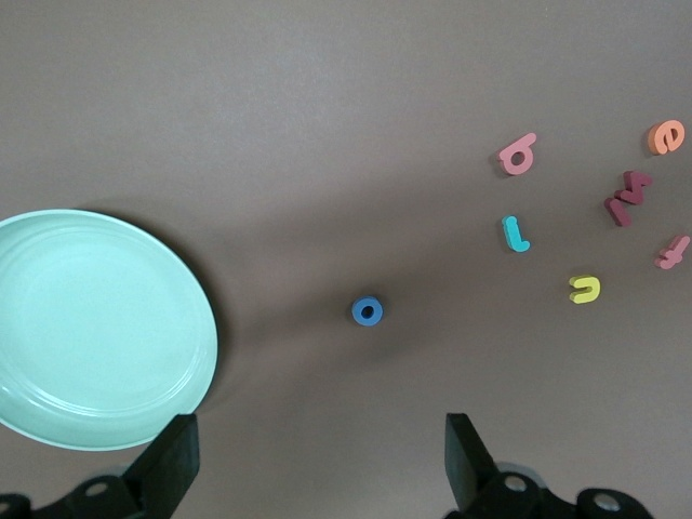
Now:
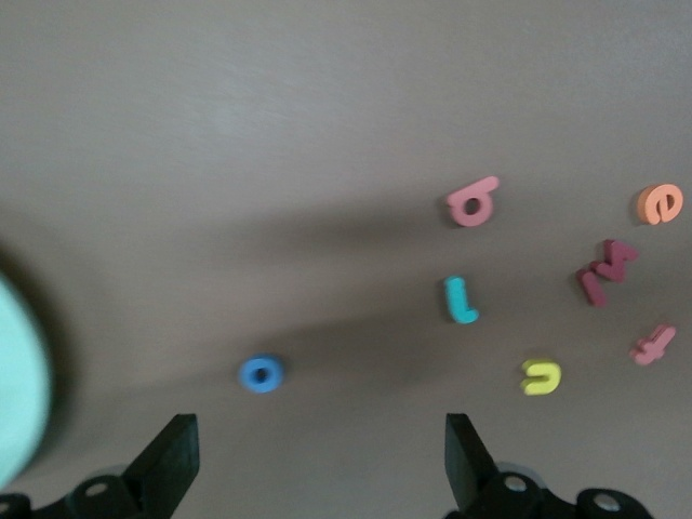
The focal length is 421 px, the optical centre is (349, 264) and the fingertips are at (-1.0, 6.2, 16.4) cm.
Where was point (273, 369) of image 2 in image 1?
[376, 306]
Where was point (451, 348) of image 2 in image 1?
[511, 273]
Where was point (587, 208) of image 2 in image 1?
[607, 148]
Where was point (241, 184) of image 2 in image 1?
[340, 162]
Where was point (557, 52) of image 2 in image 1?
[572, 28]
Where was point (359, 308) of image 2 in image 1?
[438, 249]
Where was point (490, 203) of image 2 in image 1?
[531, 154]
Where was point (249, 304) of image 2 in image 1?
[354, 255]
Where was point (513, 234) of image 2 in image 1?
[551, 176]
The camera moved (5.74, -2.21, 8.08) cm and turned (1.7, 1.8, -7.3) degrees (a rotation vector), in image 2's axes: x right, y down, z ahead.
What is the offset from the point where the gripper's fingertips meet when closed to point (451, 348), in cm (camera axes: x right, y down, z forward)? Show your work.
Match in image 1: (511, 273)
Lens distortion: small
Corrected for the turn = (511, 273) rotated by (-1.7, -1.8, 7.3) degrees = (493, 305)
Parallax in y = 305 - 348 = -43 px
Pixels from centre = 305 - 264 = 41 px
Depth = (focal length * move down - pixels from centre * move ahead) / parallax = (421 * (-2.21) - 41 * 8.08) / (-43) = (-930.41 - 331.28) / (-43) = -1261.69 / (-43) = 29.3 cm
Right of the camera = (x - centre x) * depth / focal length = (451 - 349) * 29.3 / 421 = 7.1 cm
Down from the camera = (y - centre y) * depth / focal length = (348 - 264) * 29.3 / 421 = 5.8 cm
From the fingertips = (right, down, depth) - fingertips = (7.1, 5.8, 29.3) - (-1.0, 6.2, 16.4) = (8.1, -0.4, 12.9) cm
If I closed now, would that point be between the fingertips? no
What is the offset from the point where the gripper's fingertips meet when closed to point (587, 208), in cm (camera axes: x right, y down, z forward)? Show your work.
Match in image 1: (607, 148)
Lens distortion: small, but the parallax is too slight for a reliable depth
Depth: about 27.1 cm
Right of the camera: about 15.5 cm
Down from the camera: about -3.7 cm
From the fingertips = (right, down, depth) - fingertips = (15.5, -3.7, 27.1) - (-1.0, 6.2, 16.4) = (16.5, -9.9, 10.7) cm
If I closed now, would that point be between the fingertips? no
